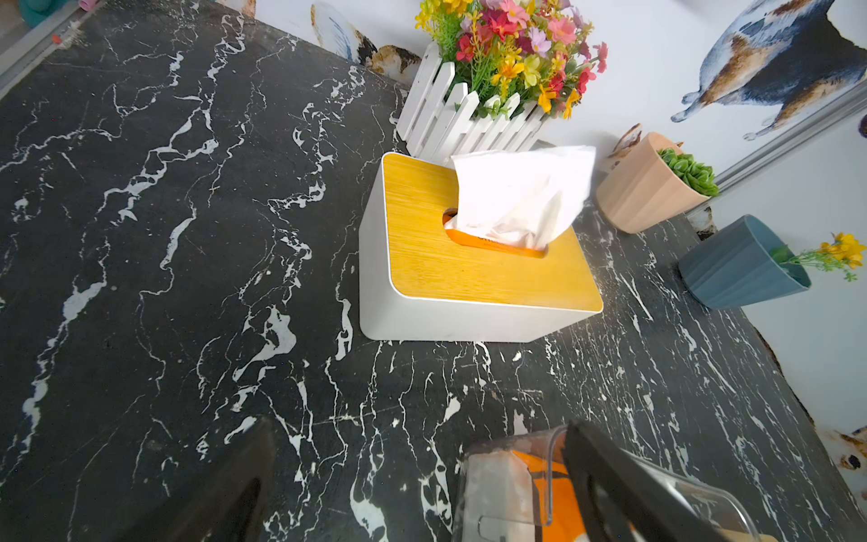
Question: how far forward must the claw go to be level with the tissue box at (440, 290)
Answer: That'd be 0.117 m.

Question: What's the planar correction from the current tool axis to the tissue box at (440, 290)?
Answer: The gripper should go 0.012 m right and 0.021 m down.

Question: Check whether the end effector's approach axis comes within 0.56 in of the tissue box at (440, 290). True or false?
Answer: False

